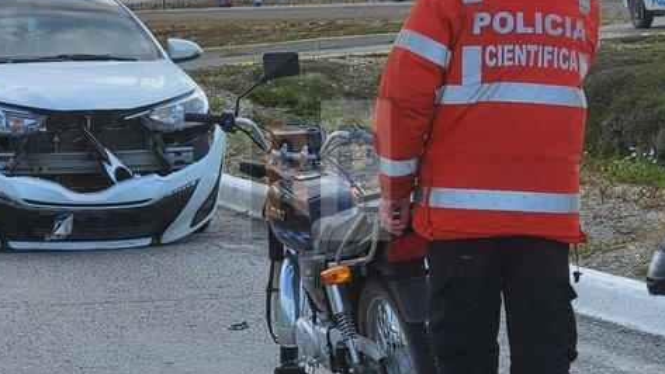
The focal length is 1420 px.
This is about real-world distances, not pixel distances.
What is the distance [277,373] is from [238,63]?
13.9m

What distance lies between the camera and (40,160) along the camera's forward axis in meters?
8.69

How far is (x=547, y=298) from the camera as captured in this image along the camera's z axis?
12.4 ft

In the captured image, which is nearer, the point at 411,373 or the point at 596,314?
the point at 411,373

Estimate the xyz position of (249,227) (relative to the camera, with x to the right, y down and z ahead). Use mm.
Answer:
(-585, 282, 10046)

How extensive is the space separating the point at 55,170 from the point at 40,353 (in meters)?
2.38

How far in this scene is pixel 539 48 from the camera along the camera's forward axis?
3.81 meters

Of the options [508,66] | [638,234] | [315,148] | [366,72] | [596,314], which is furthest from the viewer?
[366,72]

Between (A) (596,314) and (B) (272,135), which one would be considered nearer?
(B) (272,135)

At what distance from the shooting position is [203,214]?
30.4ft

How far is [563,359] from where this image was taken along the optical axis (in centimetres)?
381

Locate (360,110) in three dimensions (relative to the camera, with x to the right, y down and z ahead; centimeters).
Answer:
(10, -27, 495)

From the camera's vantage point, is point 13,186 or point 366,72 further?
point 366,72

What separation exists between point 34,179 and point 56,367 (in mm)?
2619

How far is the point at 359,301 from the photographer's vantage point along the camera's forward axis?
4.66 meters

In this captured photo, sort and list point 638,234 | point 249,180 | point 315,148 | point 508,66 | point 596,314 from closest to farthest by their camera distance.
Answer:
point 508,66 < point 315,148 < point 596,314 < point 638,234 < point 249,180

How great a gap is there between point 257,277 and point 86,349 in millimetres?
1779

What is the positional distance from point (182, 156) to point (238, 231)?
3.24ft

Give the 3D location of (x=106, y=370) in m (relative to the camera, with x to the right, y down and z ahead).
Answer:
(-0.98, 0.80, 6.19)

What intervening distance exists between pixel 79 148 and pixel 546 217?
5.44 m

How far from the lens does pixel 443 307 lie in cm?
386

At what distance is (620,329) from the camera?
6.62 metres

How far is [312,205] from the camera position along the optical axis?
4.69 meters
